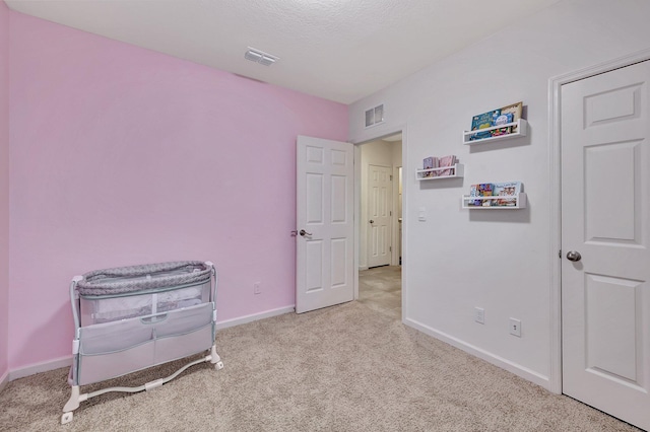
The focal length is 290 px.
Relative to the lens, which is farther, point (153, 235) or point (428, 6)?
point (153, 235)

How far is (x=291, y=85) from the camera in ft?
10.3

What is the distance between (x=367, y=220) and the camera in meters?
5.55

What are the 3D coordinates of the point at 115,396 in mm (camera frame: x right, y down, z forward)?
(-1331, 1144, 1823)

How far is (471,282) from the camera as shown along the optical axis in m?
2.37

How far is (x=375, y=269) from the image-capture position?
218 inches

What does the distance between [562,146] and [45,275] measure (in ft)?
12.0

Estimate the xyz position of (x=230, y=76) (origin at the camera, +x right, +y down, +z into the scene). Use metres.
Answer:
(-0.94, -1.38, 2.84)

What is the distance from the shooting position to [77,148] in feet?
7.13

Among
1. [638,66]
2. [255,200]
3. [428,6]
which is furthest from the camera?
[255,200]

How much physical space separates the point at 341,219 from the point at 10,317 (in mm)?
2916

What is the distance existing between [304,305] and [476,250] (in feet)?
6.14

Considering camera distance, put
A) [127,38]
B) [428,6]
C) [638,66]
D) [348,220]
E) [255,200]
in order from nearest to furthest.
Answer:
1. [638,66]
2. [428,6]
3. [127,38]
4. [255,200]
5. [348,220]

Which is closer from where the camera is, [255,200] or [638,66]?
[638,66]

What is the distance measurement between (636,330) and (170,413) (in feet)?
8.75

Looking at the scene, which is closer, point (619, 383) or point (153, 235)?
point (619, 383)

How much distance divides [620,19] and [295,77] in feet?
7.84

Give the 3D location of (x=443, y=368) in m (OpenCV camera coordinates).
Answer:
(0.88, 1.13, 2.13)

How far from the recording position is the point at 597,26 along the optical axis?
1.68 meters

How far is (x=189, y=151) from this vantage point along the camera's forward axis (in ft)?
8.65

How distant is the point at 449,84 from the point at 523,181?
1060mm

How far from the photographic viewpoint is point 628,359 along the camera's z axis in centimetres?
160

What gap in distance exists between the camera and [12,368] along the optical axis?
200 centimetres
